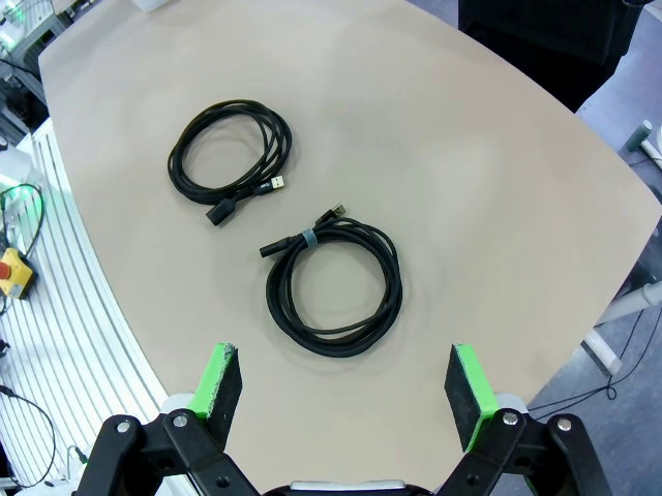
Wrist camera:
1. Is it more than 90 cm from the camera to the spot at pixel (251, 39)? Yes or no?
No.
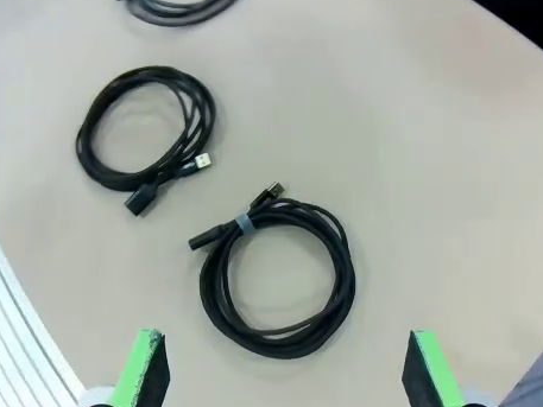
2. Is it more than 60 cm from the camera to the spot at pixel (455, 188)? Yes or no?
No.
